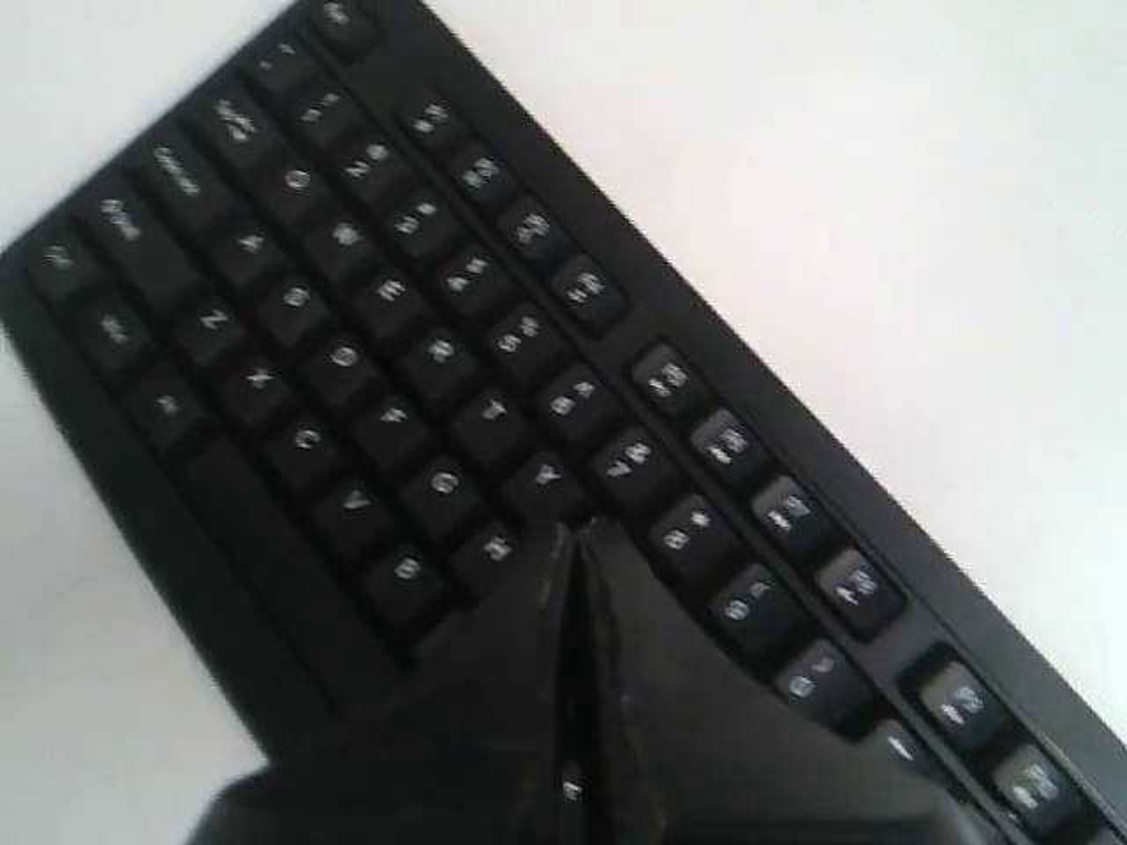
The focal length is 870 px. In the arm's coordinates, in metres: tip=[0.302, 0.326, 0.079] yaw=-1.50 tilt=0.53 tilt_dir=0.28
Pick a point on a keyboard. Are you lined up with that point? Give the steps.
Keyboard: pixel (346, 342)
Going straight down, the gripper lands at: (605, 585)
Gap right in the picture ~ -0.061 m
Gap up in the picture ~ 0.056 m
Picture right, in the arm's axes = (cos(yaw), sin(yaw)) = (cos(-1.50), sin(-1.50)) = (0.071, -0.997)
Picture up, in the arm's axes = (-sin(yaw), cos(yaw)) = (0.997, 0.071)
Move = gap right * picture right + gap up * picture up = -0.061 * (0.071, -0.997) + 0.056 * (0.997, 0.071) = (0.052, 0.065) m
New position = tip + move = (0.302, 0.326) + (0.052, 0.065) = (0.354, 0.391) m
Distance to move = sqrt(0.052**2 + 0.065**2) = 0.083 m
Lined up (within 0.02 m)? 0.083 >= 0.02, so no
